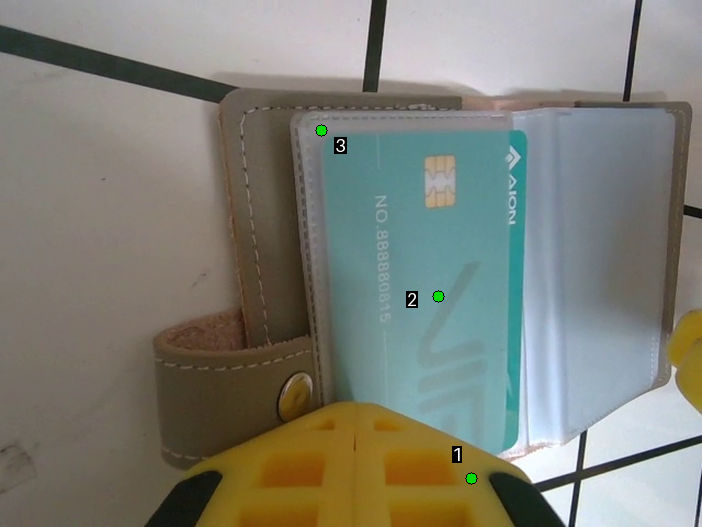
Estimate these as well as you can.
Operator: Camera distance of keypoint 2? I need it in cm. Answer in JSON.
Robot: {"answer_cm": 9.9}
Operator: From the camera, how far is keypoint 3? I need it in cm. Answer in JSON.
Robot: {"answer_cm": 8.2}
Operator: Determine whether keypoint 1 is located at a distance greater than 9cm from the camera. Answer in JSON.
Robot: {"answer": false}
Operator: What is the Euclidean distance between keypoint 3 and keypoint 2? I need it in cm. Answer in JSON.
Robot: {"answer_cm": 4.5}
